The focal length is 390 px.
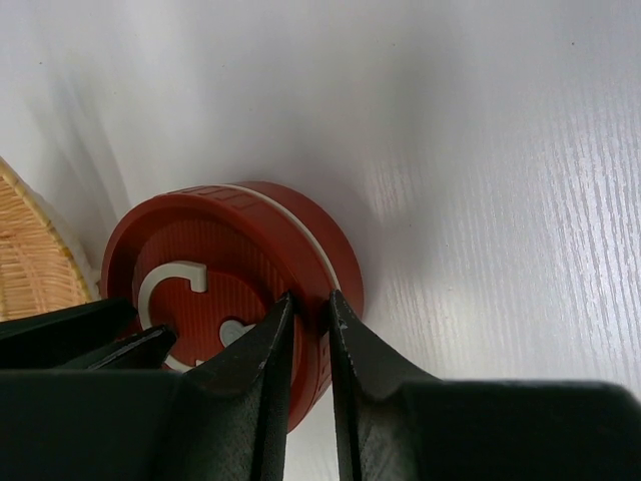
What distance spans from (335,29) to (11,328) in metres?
0.180

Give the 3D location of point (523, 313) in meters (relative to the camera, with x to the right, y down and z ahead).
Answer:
(0.090, 0.031, 0.174)

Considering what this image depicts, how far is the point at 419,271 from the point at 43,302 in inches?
10.85

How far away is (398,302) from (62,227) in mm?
203

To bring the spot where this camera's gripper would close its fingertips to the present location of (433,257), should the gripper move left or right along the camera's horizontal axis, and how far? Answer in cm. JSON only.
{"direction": "right", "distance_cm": 5.6}

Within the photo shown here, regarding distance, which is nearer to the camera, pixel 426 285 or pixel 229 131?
pixel 426 285

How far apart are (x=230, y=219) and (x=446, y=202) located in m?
0.095

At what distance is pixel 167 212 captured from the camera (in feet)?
0.522

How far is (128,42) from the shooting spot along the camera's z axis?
0.223 metres

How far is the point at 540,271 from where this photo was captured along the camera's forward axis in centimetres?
16.7

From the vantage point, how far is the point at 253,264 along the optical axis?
0.493 feet

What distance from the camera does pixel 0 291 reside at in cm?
28.0

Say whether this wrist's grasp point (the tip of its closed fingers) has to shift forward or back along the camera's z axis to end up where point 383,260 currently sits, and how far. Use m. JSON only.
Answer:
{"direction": "forward", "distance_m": 0.045}

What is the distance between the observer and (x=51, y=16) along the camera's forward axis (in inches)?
9.48

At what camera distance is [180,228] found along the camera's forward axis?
0.162m

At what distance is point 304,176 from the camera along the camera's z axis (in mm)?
200

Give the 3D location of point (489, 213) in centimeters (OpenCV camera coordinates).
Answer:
(7.3, -1.3, 17.0)

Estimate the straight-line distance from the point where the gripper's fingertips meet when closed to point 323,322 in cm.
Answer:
1.0

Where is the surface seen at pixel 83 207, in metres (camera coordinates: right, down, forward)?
(-0.164, -0.025, 0.269)

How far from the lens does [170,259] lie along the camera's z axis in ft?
0.553

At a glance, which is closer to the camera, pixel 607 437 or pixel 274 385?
pixel 607 437

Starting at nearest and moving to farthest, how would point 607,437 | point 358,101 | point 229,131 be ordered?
point 607,437, point 358,101, point 229,131

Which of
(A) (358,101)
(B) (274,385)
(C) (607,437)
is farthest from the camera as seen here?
(A) (358,101)

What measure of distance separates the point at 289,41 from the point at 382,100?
5.4 cm

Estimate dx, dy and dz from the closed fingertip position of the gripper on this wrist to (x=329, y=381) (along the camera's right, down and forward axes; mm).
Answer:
(7, 37, 13)

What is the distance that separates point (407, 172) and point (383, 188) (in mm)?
13
